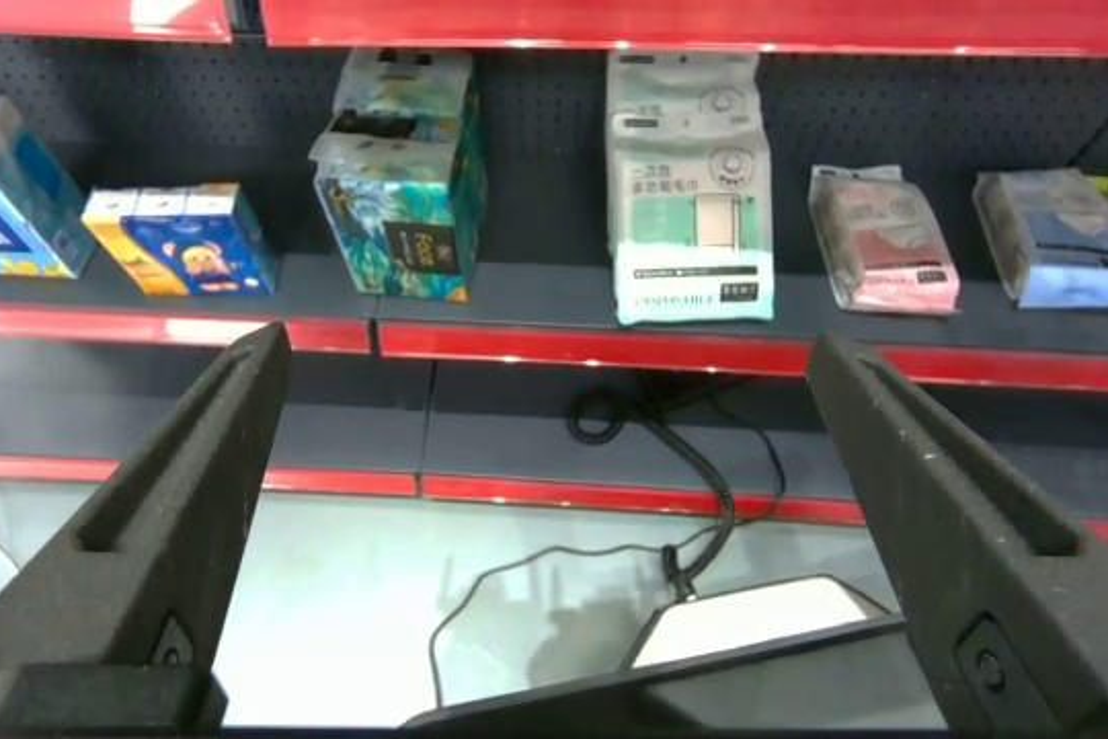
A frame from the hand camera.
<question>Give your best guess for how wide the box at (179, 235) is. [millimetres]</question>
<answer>approx. 162 millimetres</answer>
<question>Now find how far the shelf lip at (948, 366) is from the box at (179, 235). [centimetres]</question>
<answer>approx. 85 centimetres</answer>
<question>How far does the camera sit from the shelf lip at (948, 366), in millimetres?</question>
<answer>approx. 747 millimetres</answer>
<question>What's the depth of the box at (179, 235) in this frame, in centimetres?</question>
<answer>approx. 69 centimetres</answer>
